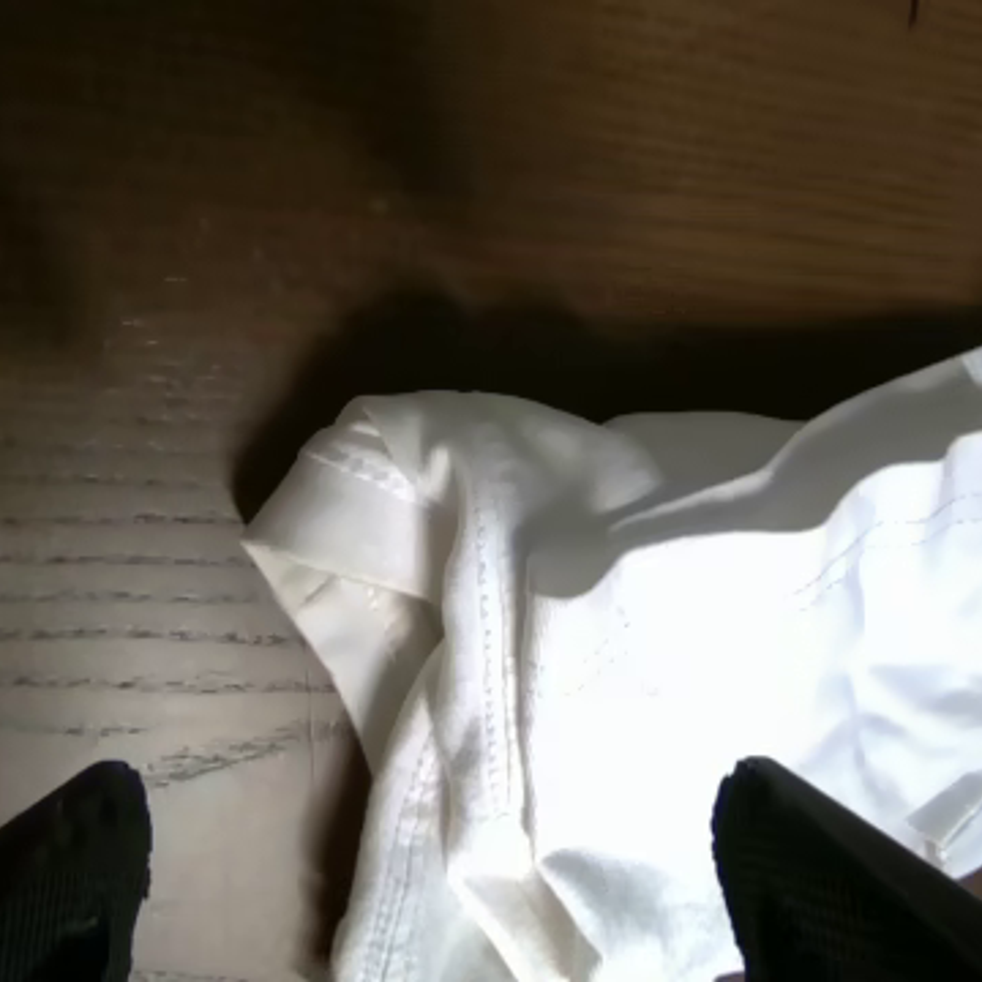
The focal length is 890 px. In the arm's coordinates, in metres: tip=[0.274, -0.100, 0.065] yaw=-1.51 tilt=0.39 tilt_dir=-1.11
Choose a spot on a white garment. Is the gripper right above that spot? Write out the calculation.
White garment: at (885, 596)
Going straight down, the gripper lands at: (286, 570)
Error right in the picture ≈ 0.118 m
Error up in the picture ≈ -0.011 m
Picture right, in the arm's axes = (cos(yaw), sin(yaw)) = (cos(-1.51), sin(-1.51)) = (0.061, -0.998)
Picture up, in the arm's axes = (-sin(yaw), cos(yaw)) = (0.998, 0.061)
Move = error right × picture right + error up × picture up = 0.118 × (0.061, -0.998) + (-0.011) × (0.998, 0.061) = (-0.004, -0.118) m
Target = tip + move = (0.274, -0.100) + (-0.004, -0.118) = (0.270, -0.218) m
Length of the move = √((-0.004)² + (-0.118)²) = 0.118 m
Lined up (within 0.02 m)? 0.118 ≥ 0.02, so no
